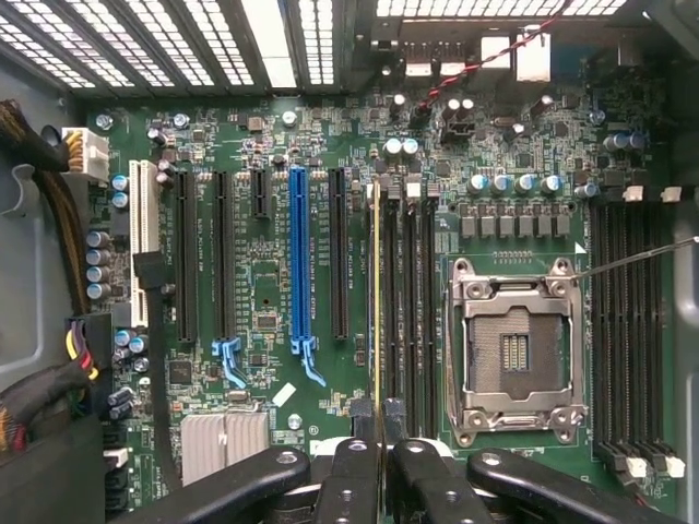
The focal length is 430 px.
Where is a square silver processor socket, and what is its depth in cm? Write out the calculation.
Pixel: (513, 350)
Opposite edges: (514, 276), (517, 430)
Apparent span = sqrt((517 - 514)^2 + (430 - 276)^2) = 154 px
Physical span ≈ 8.4 cm
Distance from the camera = focal length * physical span / apparent span = 430 * 8.4 / 154 = 23.5 cm
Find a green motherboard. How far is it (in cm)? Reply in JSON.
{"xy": [273, 273], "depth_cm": 23.6}
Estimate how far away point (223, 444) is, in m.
0.225
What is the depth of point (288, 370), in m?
0.235
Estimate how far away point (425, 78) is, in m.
0.225
